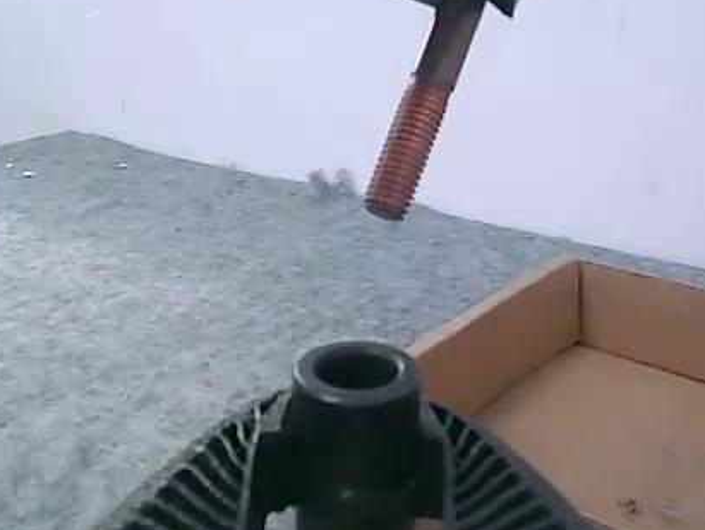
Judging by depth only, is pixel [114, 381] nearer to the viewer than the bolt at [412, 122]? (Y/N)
N
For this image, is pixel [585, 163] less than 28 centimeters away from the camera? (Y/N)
N
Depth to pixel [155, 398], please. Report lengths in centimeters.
29.1 centimeters
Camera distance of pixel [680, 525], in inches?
9.1 inches
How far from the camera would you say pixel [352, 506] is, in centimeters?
11.1 centimeters
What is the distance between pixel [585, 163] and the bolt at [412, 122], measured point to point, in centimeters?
34.3 centimeters
